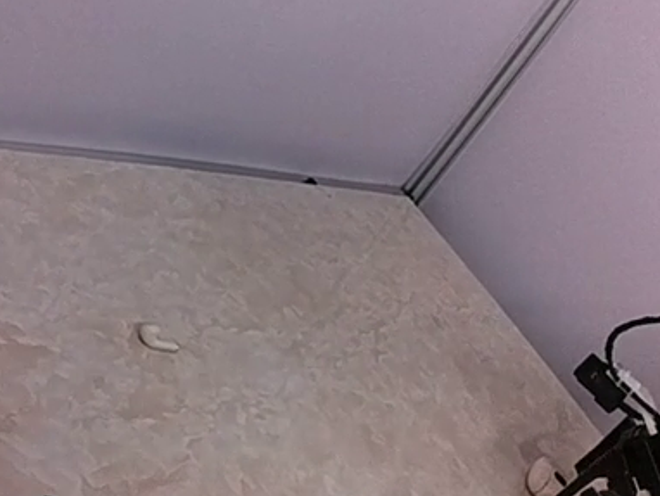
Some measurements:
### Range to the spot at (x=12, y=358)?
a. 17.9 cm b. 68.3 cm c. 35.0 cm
c

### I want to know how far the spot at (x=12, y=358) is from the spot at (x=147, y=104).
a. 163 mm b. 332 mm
b

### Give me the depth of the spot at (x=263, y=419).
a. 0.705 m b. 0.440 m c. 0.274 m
b

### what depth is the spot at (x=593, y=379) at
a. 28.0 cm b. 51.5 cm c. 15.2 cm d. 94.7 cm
b

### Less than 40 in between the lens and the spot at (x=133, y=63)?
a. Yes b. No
a

